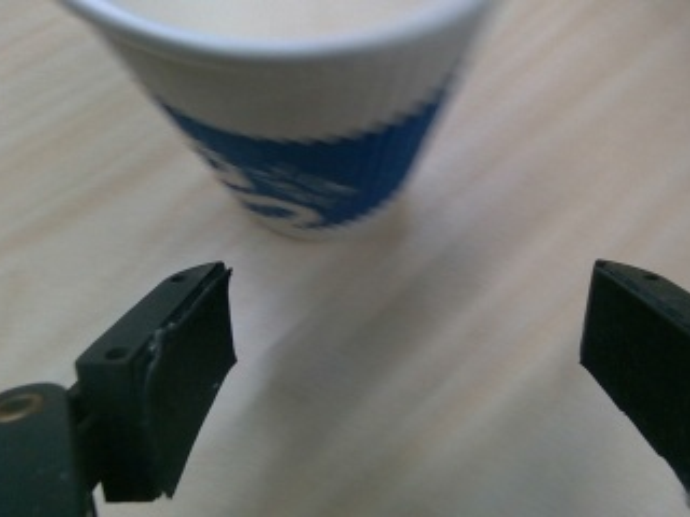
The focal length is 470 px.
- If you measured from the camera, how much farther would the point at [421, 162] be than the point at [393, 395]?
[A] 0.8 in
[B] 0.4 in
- [A] 0.8 in
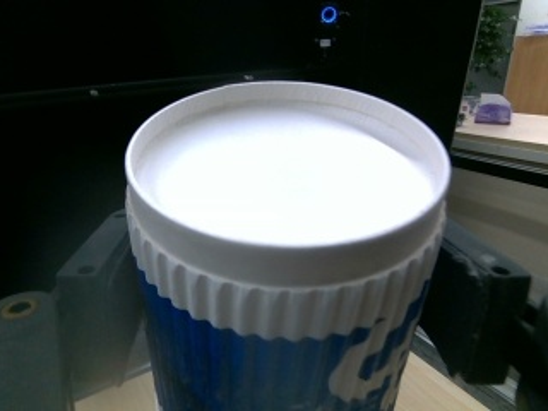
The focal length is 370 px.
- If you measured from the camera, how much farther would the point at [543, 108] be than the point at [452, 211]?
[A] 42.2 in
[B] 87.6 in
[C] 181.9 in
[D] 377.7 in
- [B] 87.6 in
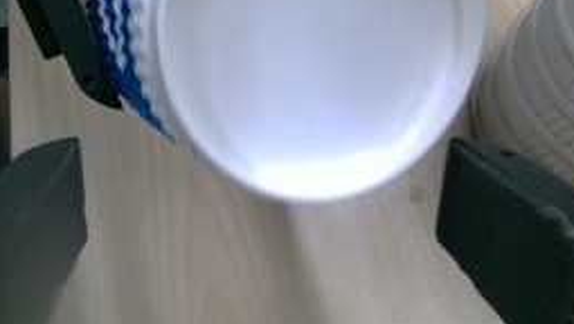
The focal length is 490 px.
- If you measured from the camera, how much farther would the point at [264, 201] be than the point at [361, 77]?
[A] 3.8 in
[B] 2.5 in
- [A] 3.8 in
